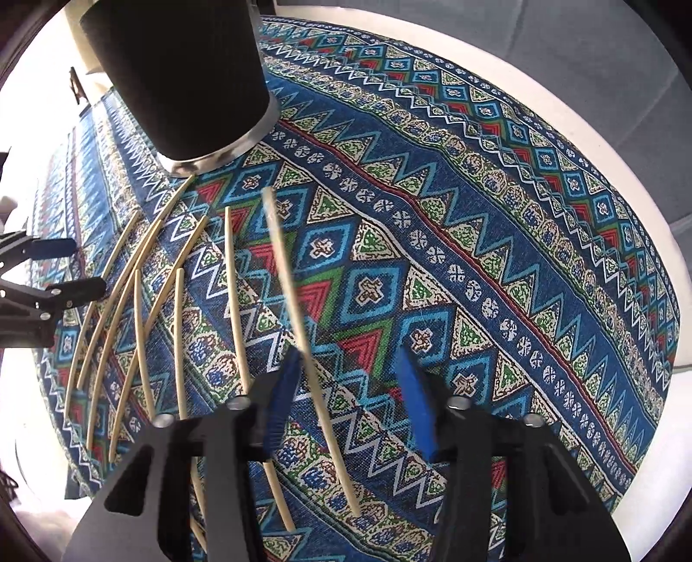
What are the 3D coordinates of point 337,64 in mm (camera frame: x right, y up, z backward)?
(-8, 239, -210)

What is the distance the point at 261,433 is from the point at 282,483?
7.4cm

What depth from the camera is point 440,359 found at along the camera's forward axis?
128 mm

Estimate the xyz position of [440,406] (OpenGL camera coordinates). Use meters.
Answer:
(0.031, -0.038, -0.076)

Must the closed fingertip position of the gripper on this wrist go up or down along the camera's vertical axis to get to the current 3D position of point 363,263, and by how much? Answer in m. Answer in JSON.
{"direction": "up", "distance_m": 0.049}

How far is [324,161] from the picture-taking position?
0.537ft

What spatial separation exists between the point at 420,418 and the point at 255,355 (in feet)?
0.290

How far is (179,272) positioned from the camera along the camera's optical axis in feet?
0.458

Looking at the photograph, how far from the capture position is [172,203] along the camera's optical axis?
15.8 centimetres

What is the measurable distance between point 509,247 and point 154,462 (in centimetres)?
19.9

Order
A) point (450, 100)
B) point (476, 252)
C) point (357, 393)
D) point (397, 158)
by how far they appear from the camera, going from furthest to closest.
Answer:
point (450, 100), point (397, 158), point (476, 252), point (357, 393)

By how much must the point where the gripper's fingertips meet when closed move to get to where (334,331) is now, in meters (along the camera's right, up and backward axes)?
(-0.006, 0.015, -0.004)

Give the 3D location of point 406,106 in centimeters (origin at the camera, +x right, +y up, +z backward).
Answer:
(5.3, 15.3, -18.3)

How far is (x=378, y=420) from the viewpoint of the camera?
0.119 metres

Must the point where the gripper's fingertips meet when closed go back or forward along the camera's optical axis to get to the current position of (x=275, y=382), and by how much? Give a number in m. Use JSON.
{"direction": "back", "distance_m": 0.041}

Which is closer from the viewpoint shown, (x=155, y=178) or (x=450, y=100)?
(x=155, y=178)

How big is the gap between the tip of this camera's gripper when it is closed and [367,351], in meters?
0.011

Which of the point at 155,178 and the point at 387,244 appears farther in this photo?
the point at 155,178

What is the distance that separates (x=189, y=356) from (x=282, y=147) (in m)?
0.153

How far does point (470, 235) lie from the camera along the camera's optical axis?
0.147 meters

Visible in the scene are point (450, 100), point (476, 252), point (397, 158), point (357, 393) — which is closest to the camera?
point (357, 393)

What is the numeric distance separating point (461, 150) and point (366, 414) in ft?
0.618

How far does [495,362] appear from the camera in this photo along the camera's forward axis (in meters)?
0.126

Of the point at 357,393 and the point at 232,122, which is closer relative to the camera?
the point at 357,393

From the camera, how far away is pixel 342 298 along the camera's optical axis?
5.41 inches

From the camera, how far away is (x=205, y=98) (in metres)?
0.119

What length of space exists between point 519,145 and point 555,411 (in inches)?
8.37
